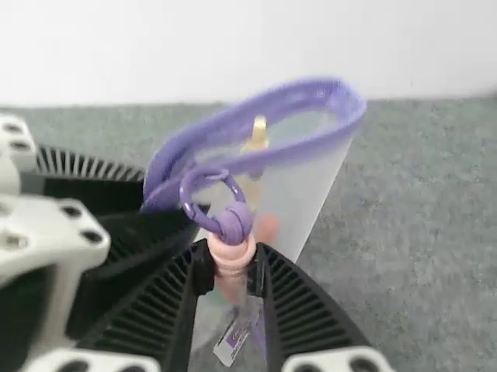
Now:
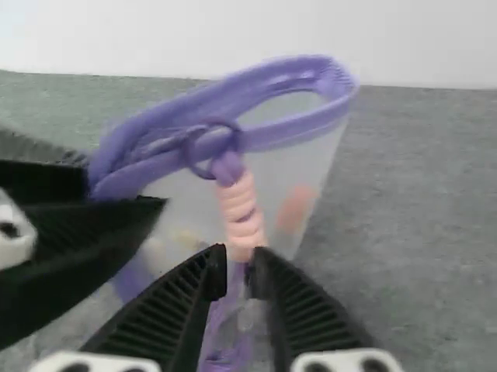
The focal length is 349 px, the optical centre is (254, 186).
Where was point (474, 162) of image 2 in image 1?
[464, 170]
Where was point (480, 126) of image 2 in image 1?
[472, 136]
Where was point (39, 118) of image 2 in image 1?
hidden
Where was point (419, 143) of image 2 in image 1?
[412, 153]
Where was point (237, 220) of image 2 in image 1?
moved
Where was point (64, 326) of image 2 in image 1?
hidden
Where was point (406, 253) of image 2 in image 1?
[397, 257]
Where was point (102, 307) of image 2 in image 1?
hidden
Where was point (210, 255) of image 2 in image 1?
on the gripper
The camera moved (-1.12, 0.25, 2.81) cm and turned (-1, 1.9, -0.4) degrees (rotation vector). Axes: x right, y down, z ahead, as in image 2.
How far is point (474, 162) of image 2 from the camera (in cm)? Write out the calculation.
Match in image 1: (464, 170)
Lens distortion: small
Corrected for the turn = (464, 170) rotated by (1, -1.9, 0.4) degrees = (449, 166)
Parallax in x = 449 - 474 = -25 px
Pixels from centre = 449 - 254 = 195 px
Depth = (focal length · move right - pixels from centre · move ahead) / parallax = (349 · (-1.12) - 195 · 2.81) / (-25) = (-390.88 - 547.95) / (-25) = -938.83 / (-25) = 37.6 cm
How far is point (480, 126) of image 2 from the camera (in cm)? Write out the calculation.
Match in image 1: (472, 136)
Lens distortion: small
Corrected for the turn = (472, 136) rotated by (1, -1.9, 0.4) degrees = (457, 132)
Parallax in x = 457 - 480 = -23 px
Pixels from centre = 457 - 254 = 203 px
Depth = (focal length · move right - pixels from centre · move ahead) / parallax = (349 · (-1.12) - 203 · 2.81) / (-23) = (-390.88 - 570.43) / (-23) = -961.31 / (-23) = 41.8 cm
